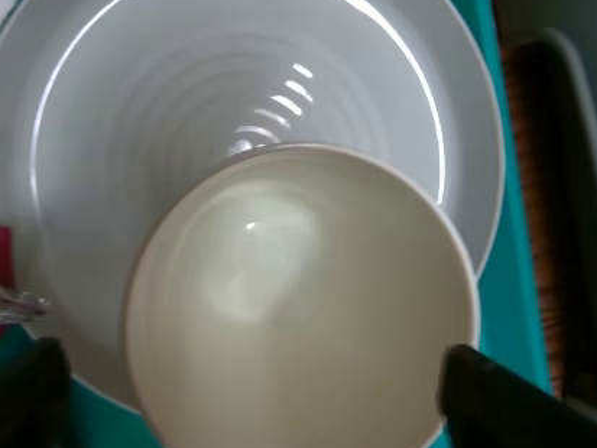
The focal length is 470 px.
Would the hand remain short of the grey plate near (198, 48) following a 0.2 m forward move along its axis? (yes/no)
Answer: No.
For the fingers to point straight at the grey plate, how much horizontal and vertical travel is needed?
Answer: Left 0.021 m; up 0.044 m.
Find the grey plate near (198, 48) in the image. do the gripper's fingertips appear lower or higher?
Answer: Lower.
